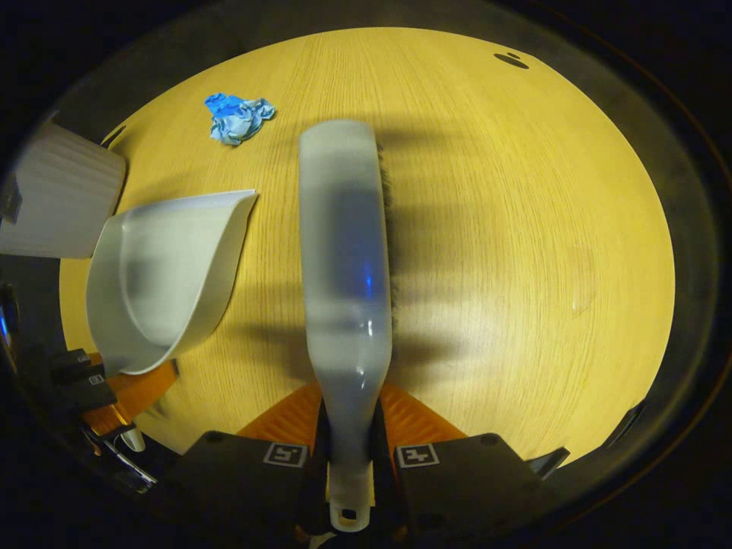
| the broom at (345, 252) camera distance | 0.109 m. |
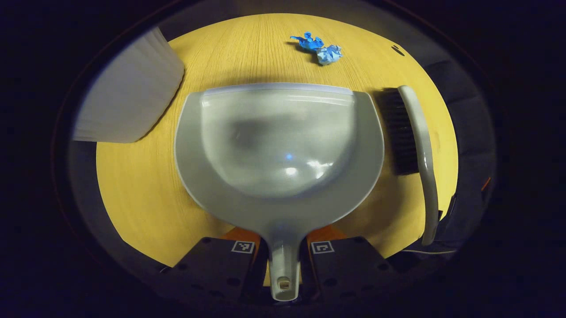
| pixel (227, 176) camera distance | 0.148 m. |
